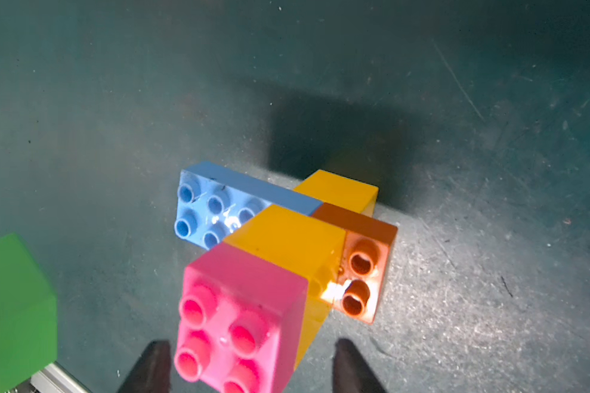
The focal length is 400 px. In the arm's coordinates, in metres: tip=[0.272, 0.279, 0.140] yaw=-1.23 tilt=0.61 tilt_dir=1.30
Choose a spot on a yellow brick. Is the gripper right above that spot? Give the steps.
Yellow brick: at (290, 238)
Spot straight below the gripper: (266, 336)
Error right in the image ≈ -0.008 m (measured parallel to the ground, though from here the point appears right of the landing spot)
Error up in the image ≈ 0.012 m
Image right, in the arm's axes = (cos(yaw), sin(yaw)) = (cos(-1.23), sin(-1.23)) = (0.334, -0.942)
Image up, in the arm's axes = (-sin(yaw), cos(yaw)) = (0.942, 0.334)
Move = error right × image right + error up × image up = -0.008 × (0.334, -0.942) + 0.012 × (0.942, 0.334) = (0.009, 0.012) m
Goal = tip + move = (0.272, 0.279) + (0.009, 0.012) = (0.281, 0.291) m
Distance to move = √(0.009² + 0.012²) = 0.015 m
Lined up (within 0.02 m)? 0.015 < 0.02, so yes
